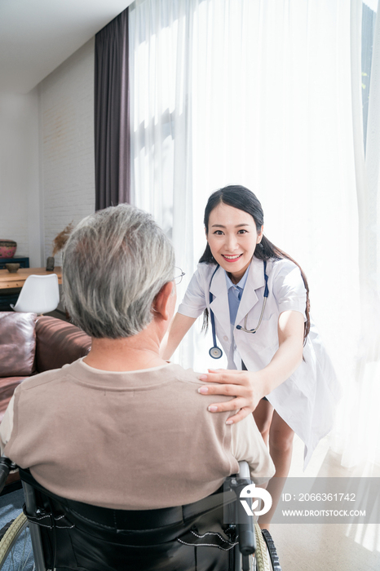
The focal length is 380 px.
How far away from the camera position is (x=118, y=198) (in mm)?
4039

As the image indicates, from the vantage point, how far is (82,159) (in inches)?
201

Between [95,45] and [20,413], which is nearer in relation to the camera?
[20,413]

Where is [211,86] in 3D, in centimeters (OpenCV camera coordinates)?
(16, -145, 277)

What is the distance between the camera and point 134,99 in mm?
3744

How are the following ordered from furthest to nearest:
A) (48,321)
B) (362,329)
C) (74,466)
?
(48,321), (362,329), (74,466)

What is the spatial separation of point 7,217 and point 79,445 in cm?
662

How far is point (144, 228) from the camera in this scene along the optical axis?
73 cm

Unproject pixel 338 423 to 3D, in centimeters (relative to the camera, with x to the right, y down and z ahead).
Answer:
(87, 81, 222)

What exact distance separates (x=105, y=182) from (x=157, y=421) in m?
3.97

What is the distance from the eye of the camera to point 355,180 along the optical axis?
2018 millimetres

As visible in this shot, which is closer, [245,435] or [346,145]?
[245,435]

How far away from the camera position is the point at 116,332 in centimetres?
73

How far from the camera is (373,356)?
6.48ft

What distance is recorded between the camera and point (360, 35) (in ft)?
6.19

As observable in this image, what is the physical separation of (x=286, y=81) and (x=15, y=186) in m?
5.49

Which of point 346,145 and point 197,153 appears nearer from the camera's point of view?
point 346,145

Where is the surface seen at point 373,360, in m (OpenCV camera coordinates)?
(0.96, 0.39, 1.98)

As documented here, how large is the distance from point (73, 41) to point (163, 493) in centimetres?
512

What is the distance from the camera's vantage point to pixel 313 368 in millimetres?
1505

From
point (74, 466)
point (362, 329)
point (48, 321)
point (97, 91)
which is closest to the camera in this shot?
point (74, 466)

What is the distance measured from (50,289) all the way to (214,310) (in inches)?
113

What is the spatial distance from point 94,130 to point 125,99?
0.97m
